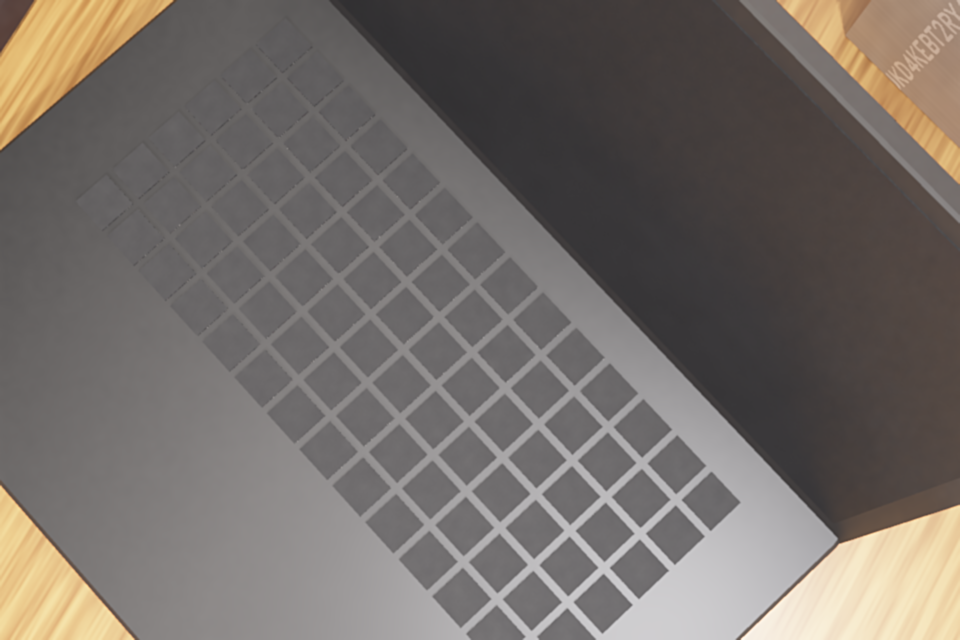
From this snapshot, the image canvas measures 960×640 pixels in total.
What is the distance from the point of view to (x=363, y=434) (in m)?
0.552

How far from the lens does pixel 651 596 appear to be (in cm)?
54.4

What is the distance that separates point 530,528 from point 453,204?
130mm

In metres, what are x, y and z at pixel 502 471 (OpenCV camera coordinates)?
(0.009, 0.058, 0.550)

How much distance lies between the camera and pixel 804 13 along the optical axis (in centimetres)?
58.8

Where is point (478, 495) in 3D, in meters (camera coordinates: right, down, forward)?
(-0.001, 0.067, 0.548)

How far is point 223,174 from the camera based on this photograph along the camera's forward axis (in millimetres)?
566

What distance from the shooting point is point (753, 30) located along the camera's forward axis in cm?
37.1

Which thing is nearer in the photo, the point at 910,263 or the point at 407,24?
the point at 910,263

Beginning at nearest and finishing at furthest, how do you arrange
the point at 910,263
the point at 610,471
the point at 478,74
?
the point at 910,263 → the point at 478,74 → the point at 610,471

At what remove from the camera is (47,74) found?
0.585 metres

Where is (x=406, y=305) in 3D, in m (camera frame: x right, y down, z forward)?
(-0.029, -0.006, 0.559)

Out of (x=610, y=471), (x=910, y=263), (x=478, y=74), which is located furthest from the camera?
(x=610, y=471)

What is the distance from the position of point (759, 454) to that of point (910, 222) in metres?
0.193

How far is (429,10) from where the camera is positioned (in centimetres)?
51.0

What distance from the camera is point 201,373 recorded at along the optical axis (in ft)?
1.824

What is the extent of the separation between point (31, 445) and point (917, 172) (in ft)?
1.159

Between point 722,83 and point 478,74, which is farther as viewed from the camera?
point 478,74

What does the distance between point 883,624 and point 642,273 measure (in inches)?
6.68

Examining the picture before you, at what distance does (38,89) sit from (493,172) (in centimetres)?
19.0

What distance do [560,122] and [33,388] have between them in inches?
9.12

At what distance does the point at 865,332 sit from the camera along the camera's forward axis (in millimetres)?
428
